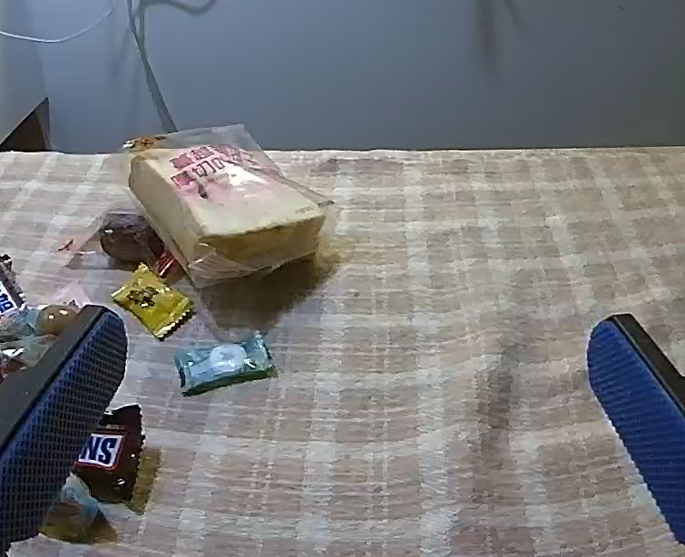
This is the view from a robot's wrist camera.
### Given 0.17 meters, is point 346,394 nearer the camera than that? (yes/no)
no

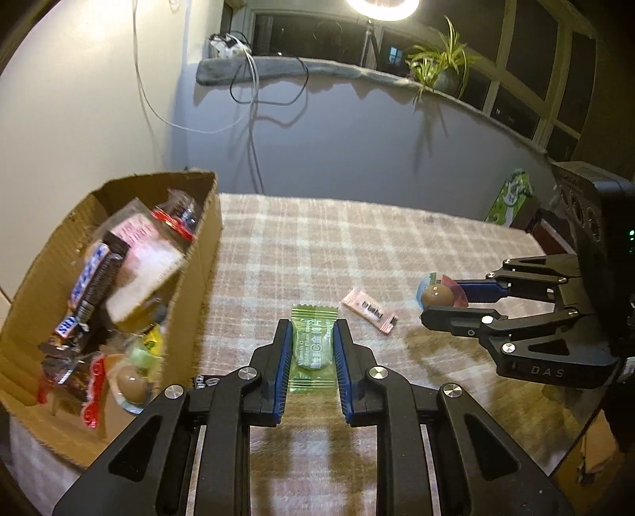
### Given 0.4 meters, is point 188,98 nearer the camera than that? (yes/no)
no

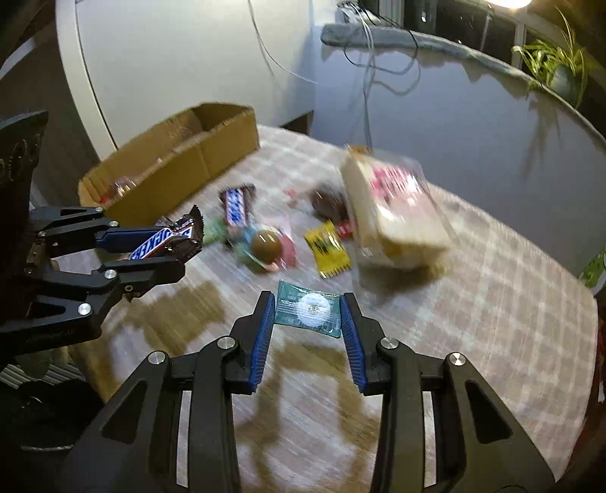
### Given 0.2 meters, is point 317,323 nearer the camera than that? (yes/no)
yes

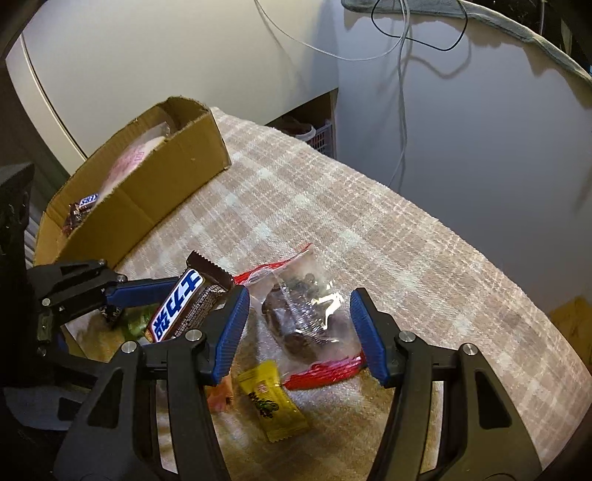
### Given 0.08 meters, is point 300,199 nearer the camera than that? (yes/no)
no

